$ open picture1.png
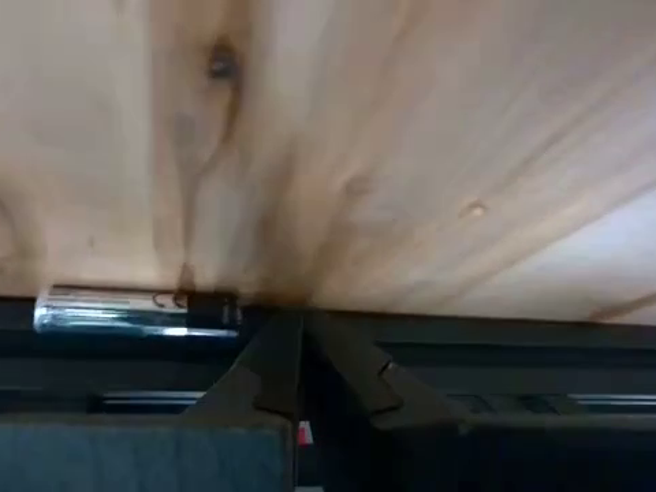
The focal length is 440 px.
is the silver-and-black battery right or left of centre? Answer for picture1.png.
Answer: left
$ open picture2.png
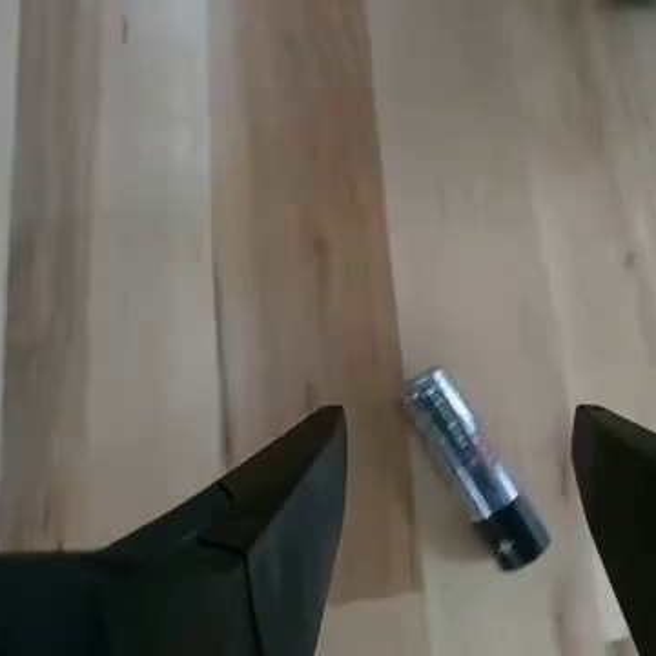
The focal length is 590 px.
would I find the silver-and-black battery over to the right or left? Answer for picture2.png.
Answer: right
